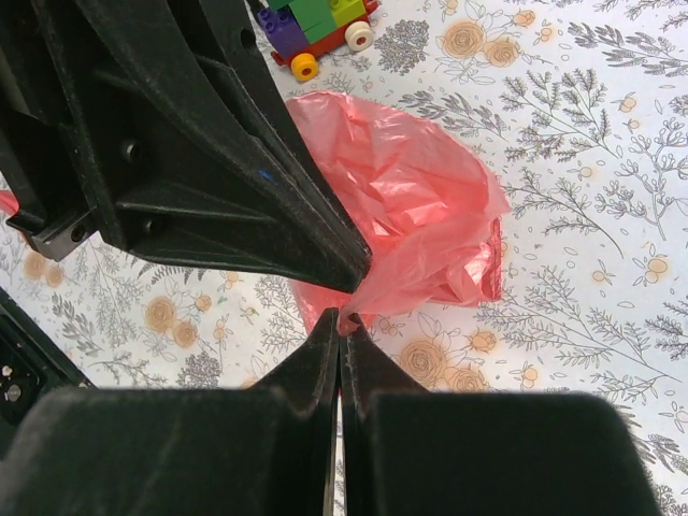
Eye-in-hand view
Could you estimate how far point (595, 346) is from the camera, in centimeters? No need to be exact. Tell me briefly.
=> Measured from the camera, point (595, 346) is 33 centimeters away.
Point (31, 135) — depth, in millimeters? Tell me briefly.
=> In this image, the depth of point (31, 135) is roughly 114 millimeters.
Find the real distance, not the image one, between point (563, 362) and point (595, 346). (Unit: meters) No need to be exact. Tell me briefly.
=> Straight-line distance, point (563, 362) to point (595, 346): 0.03 meters.
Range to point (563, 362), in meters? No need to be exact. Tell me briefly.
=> Point (563, 362) lies at roughly 0.34 meters from the camera.
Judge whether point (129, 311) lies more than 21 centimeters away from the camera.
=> yes
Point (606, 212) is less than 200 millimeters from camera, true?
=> no
